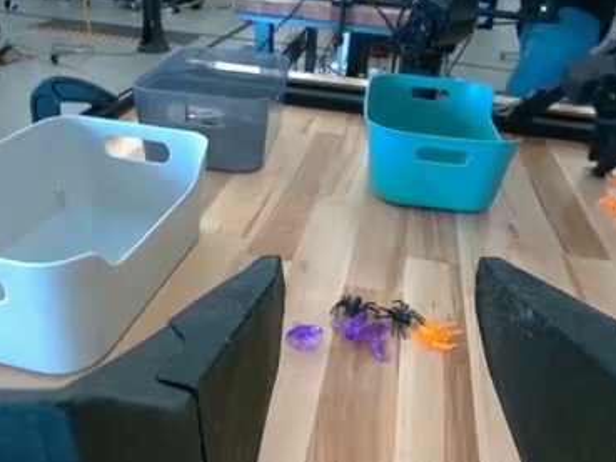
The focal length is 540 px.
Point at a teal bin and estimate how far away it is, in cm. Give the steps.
Position in the image: (441, 154)
Edges: (370, 136), (515, 151)
Size in the image = sqrt((515 - 370)**2 + (151 - 136)**2) = 146 px
Actual size ~ 12.7 cm
Distance from the camera = focal length * actual size / size in the image = 540 * 12.7 / 146 = 47.0 cm
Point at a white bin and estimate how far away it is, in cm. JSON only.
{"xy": [25, 246], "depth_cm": 40.6}
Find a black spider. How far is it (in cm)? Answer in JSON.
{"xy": [401, 314], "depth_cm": 37.2}
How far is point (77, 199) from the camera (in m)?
0.459
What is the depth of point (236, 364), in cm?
7.1
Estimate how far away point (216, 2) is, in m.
5.298
